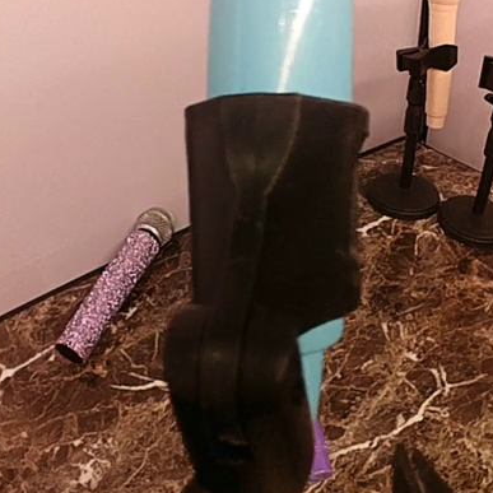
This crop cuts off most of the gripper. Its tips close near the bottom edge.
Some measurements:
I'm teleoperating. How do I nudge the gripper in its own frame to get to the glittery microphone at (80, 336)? Left: 22.5 centimetres, down: 15.8 centimetres and forward: 25.2 centimetres.
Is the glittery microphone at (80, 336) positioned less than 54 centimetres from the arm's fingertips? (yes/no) Yes.
